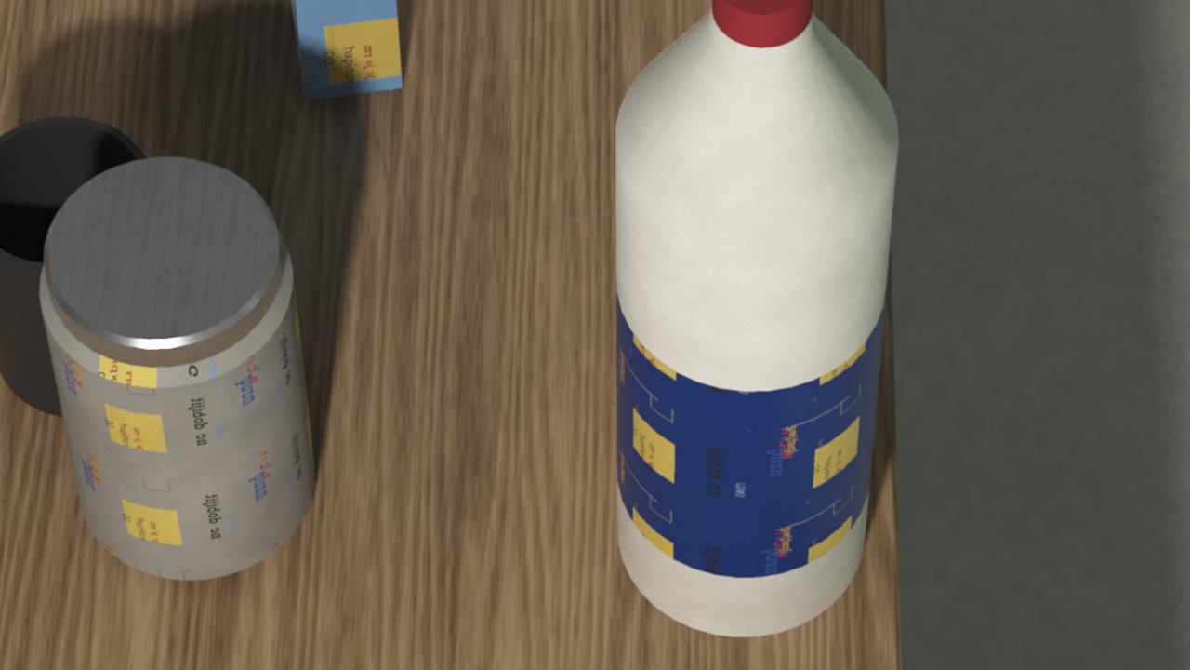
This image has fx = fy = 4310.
Need to know if the spot at pixel (46,397) is further from the camera than the bottle at (749,316).
yes
Need to know if the spot at pixel (677,534) is further from the camera than the spot at pixel (1147,391).
no
Need to know if the spot at pixel (709,43) is further from the camera than the spot at pixel (279,10).
no
In this photo, does the jar at (178,367) lie less than 2 m from the point the shot was taken from?
yes
From the camera, how far is the spot at pixel (741,574)?
It's about 1.47 m away.
If I drew a straight line from the jar at (178,367) to the spot at pixel (279,10), how long would it be?
It's about 0.29 m.
